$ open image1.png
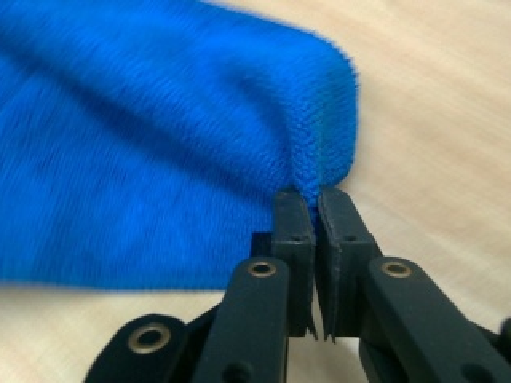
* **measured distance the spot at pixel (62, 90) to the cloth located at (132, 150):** 44 millimetres
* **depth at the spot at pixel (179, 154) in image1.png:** 120 millimetres
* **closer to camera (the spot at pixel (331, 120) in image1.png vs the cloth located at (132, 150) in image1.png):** The spot at pixel (331, 120) in image1.png
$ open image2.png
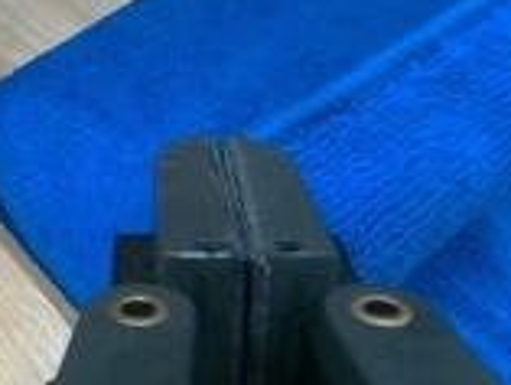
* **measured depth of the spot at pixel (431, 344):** 68 millimetres
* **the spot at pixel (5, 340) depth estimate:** 154 millimetres
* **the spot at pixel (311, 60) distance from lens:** 205 millimetres
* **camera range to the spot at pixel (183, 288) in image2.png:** 79 millimetres
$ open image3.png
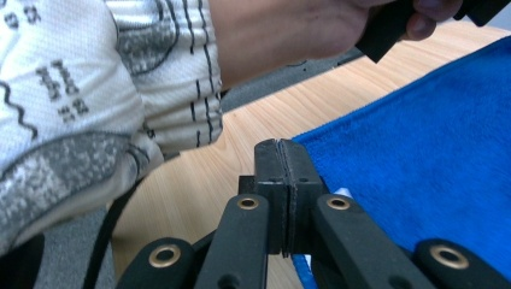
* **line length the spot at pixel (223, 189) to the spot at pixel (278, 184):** 177 millimetres
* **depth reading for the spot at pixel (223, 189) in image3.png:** 248 millimetres
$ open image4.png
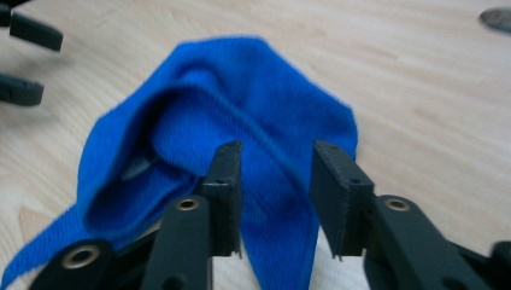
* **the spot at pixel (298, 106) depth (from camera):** 181 millimetres
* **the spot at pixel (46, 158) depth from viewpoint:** 203 millimetres
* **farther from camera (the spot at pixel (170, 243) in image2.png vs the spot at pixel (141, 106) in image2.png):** The spot at pixel (141, 106) in image2.png
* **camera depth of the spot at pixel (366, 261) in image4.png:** 69 millimetres
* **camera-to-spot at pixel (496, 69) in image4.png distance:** 210 millimetres
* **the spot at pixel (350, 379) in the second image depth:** 65 millimetres
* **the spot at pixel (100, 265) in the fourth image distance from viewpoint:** 52 millimetres
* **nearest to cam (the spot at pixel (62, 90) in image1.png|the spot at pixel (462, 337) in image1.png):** The spot at pixel (462, 337) in image1.png
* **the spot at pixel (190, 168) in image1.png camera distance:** 118 millimetres
